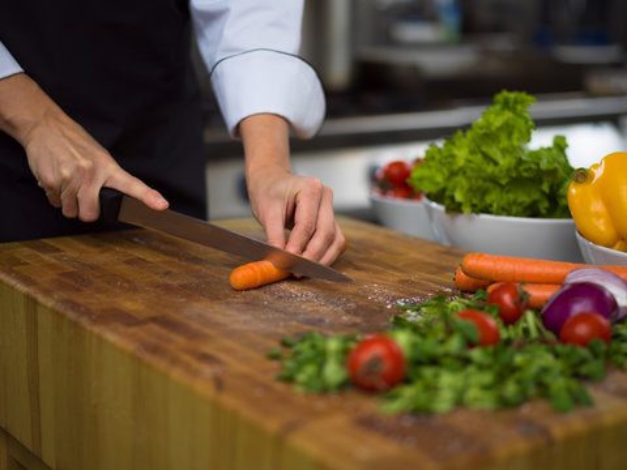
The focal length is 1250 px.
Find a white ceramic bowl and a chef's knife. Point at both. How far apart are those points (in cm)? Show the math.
White ceramic bowl: pixel (506, 234), depth ≈ 133.1 cm
Chef's knife: pixel (208, 235), depth ≈ 126.8 cm
Offset in the image plane ≈ 31.2 cm
Depth offset = 133.1 - 126.8 = 6.3 cm
Total distance = √(offset in the image plane² + depth offset²) = √(31.2² + 6.3²) = 31.8 cm
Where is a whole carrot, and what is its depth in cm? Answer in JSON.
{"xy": [534, 291], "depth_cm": 111.1}
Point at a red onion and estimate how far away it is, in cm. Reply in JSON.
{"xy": [578, 304], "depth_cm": 104.8}
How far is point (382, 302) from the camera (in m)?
1.166
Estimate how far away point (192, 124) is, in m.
1.622
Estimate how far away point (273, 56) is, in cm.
145.0
